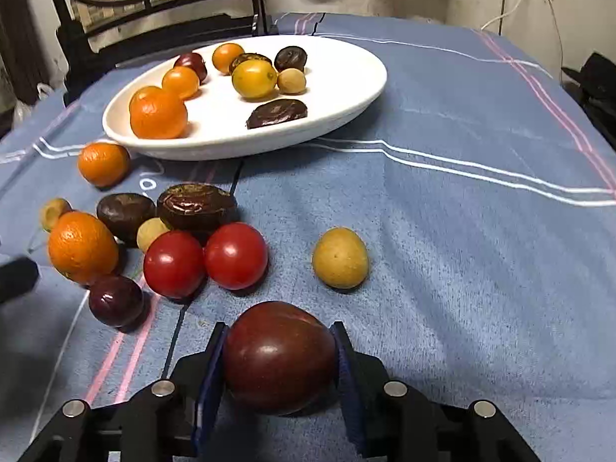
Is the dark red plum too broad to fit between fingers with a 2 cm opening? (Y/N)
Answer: Y.
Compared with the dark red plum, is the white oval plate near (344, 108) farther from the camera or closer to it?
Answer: Farther.
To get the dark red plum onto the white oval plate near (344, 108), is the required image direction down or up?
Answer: Up.
